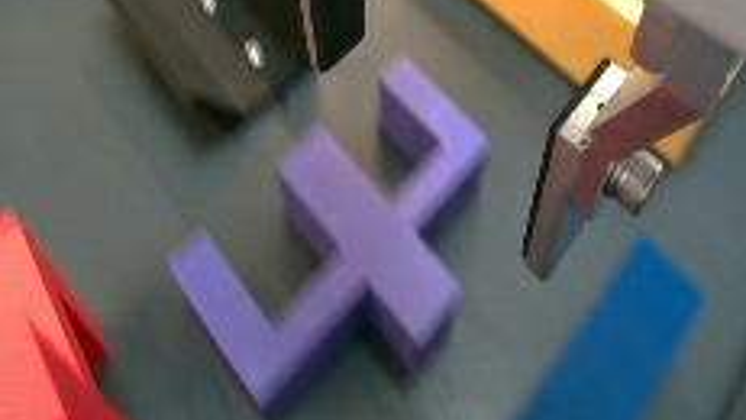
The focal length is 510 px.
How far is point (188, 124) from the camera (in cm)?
30.3
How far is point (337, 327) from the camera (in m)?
0.236
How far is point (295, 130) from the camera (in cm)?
30.7
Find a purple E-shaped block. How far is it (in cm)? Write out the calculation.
Location: (376, 266)
Edges: (233, 363), (486, 142)
Span in pixels = sqrt((486 - 233)**2 + (363 - 142)**2) = 336 px
Real span ~ 15.3 cm
Distance from the camera = focal length * real span / span in pixels = 510 * 15.3 / 336 = 23.2 cm
